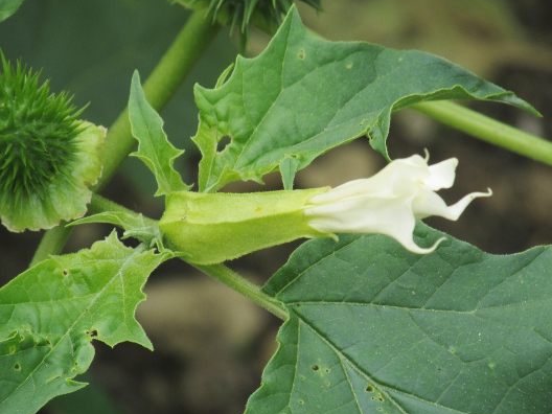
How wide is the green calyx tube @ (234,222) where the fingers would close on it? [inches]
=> Around 0.6 in
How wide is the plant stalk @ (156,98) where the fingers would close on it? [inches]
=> Around 0.4 in
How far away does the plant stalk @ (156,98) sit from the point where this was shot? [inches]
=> Around 13.7 in
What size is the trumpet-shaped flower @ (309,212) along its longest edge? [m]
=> Around 0.072 m
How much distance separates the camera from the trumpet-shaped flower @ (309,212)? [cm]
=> Around 28.1 cm
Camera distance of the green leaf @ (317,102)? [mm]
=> Around 306 mm
